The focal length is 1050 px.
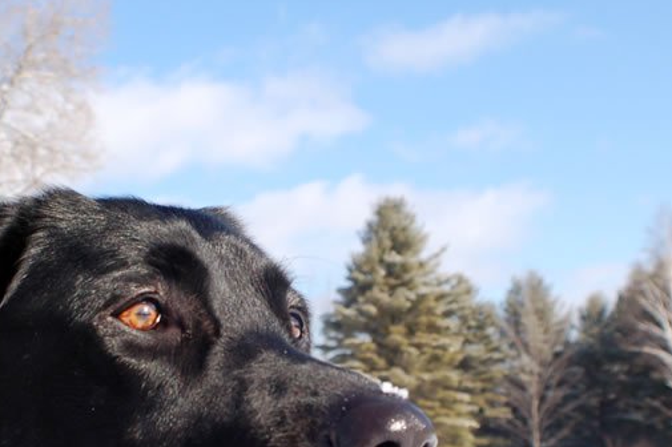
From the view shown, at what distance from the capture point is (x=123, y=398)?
218cm

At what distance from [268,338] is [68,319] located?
0.44 meters

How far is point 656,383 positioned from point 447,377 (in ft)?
53.7

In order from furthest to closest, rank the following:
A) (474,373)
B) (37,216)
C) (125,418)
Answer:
(474,373) → (37,216) → (125,418)

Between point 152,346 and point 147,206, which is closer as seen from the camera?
point 152,346

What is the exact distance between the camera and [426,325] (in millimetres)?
37501

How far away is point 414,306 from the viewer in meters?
37.1

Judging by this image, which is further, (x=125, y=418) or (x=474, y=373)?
(x=474, y=373)

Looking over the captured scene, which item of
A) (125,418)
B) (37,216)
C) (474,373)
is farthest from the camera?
(474,373)

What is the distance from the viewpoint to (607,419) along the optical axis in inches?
2004

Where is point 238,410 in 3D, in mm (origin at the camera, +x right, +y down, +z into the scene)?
(-192, 369, 2055)

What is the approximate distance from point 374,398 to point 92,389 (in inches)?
26.0

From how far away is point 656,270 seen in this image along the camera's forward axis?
4200 cm

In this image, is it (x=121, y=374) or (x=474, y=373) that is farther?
(x=474, y=373)

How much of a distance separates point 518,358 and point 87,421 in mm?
48164

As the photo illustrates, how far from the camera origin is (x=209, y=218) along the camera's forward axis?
2.69m

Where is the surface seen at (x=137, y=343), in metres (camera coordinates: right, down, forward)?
(-0.42, 0.26, 2.22)

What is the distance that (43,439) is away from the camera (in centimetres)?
224

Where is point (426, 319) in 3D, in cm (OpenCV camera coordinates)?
(319, 342, 3716)

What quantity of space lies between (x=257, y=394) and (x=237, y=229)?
82cm

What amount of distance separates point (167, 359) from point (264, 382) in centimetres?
24

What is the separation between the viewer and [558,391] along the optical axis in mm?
48911

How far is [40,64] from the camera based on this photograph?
2132 centimetres
